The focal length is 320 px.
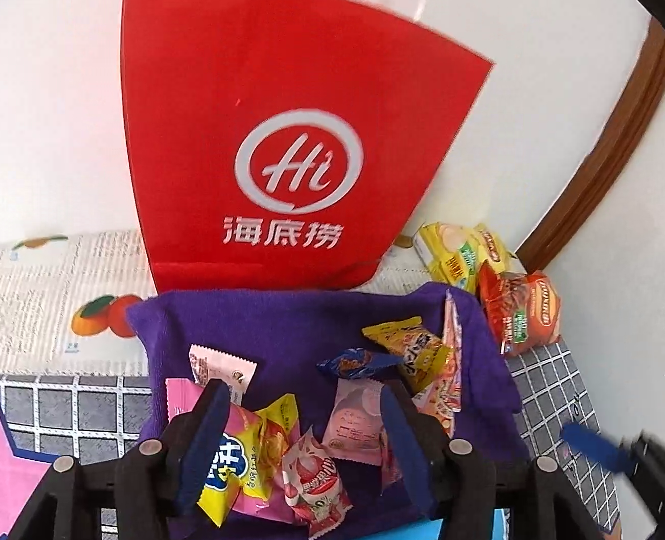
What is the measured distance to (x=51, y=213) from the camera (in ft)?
0.83

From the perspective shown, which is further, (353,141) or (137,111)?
(353,141)

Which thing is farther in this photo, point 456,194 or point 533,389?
point 456,194

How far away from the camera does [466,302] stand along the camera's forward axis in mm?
340

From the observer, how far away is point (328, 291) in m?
0.29

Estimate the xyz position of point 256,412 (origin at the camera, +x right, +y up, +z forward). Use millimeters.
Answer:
(-50, -95, 189)

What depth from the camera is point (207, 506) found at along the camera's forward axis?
0.14 meters

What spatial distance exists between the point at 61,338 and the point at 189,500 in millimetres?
263

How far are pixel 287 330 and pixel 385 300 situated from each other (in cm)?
10.4

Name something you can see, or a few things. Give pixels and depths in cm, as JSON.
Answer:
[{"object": "checked cover", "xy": [55, 400], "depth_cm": 16.6}, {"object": "red paper bag", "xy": [290, 155], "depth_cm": 19.1}, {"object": "strawberry packet", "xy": [316, 482], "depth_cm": 18.0}, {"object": "blue wrapper", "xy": [357, 362], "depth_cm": 25.3}, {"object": "purple cloth", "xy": [290, 324], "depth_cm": 27.4}, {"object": "yellow packet", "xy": [242, 462], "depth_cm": 15.0}]

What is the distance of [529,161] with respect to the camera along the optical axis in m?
0.42

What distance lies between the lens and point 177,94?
0.450 ft

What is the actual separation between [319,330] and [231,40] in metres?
0.24

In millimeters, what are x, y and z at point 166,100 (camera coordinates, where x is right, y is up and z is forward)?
(-88, 97, 138)

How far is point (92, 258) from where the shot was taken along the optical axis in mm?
273

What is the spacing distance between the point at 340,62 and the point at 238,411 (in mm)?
215

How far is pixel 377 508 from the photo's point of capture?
7.85 inches
